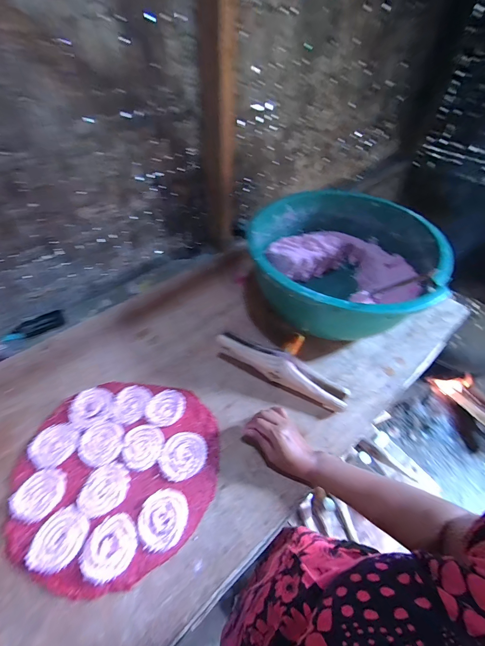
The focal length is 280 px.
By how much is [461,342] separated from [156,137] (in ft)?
4.864

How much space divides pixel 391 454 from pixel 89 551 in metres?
1.027

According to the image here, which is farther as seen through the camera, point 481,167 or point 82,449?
point 481,167

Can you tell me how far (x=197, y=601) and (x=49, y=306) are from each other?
31.75 inches

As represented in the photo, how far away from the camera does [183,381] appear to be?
0.651 m

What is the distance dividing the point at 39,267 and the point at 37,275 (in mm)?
27

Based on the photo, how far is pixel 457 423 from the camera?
4.743ft

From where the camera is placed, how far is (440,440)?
144.7 centimetres

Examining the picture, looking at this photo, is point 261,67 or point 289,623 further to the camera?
point 261,67

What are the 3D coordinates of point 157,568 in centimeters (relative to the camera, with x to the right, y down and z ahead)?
(-12.7, 36.7, 41.6)

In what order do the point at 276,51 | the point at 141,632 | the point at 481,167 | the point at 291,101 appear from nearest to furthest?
the point at 141,632
the point at 276,51
the point at 291,101
the point at 481,167

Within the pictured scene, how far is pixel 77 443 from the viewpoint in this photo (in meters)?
0.525

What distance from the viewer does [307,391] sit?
1.853ft

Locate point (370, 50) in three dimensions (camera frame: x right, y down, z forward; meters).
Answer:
(0.479, -1.025, 1.045)

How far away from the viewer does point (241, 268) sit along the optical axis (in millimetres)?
864

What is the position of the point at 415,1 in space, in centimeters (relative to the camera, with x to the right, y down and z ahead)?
(62.0, -115.0, 99.6)

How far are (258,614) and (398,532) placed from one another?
229 millimetres

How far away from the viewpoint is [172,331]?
68.9 cm

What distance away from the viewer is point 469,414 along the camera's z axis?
1.432m

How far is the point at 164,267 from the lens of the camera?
1001 mm

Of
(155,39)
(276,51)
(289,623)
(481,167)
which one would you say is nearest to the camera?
(289,623)

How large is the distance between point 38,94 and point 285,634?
947mm

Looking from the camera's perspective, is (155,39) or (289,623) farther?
(155,39)
